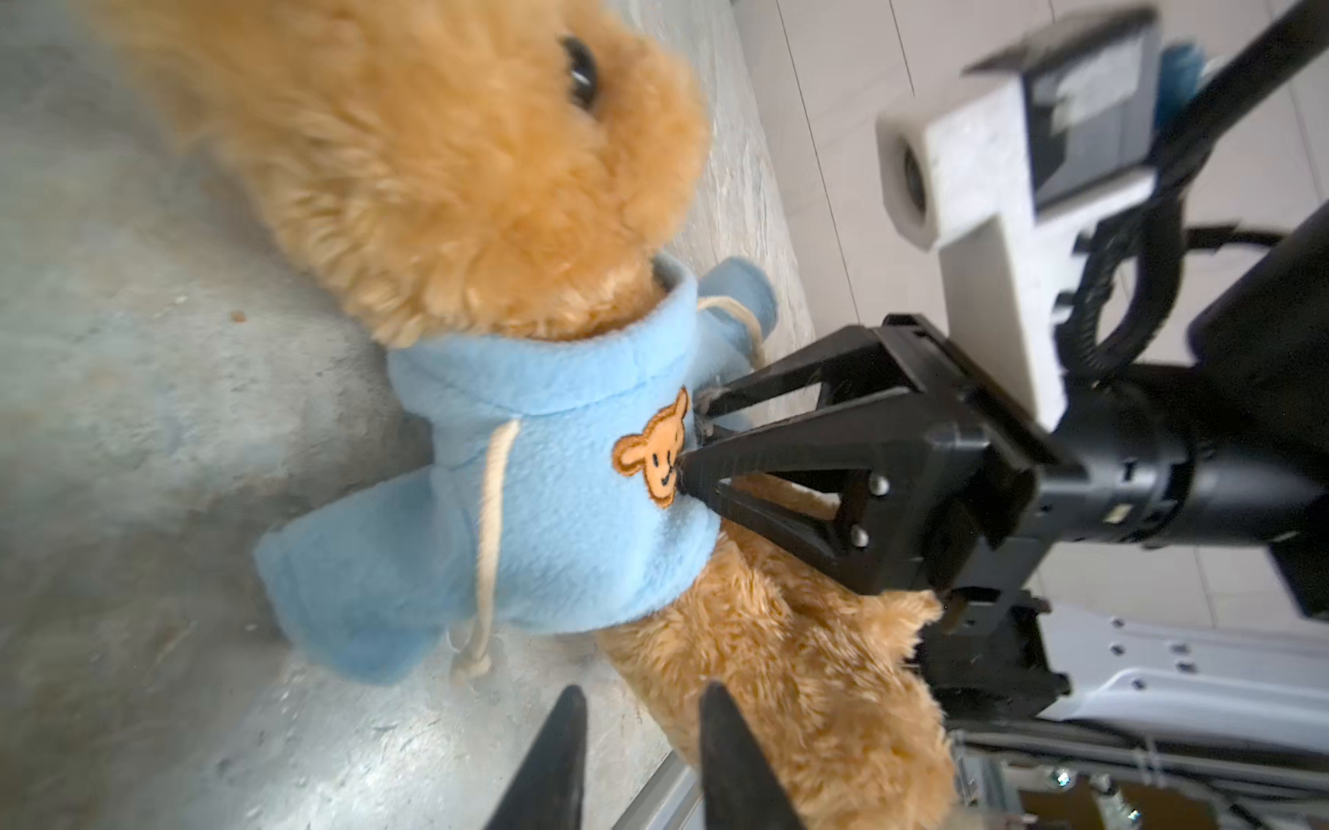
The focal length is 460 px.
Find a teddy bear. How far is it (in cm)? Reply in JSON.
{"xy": [464, 151], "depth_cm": 9.5}
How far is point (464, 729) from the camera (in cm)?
16.3
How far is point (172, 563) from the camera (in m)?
0.12
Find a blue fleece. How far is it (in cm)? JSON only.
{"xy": [367, 568], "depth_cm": 11.7}
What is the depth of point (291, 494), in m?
0.14
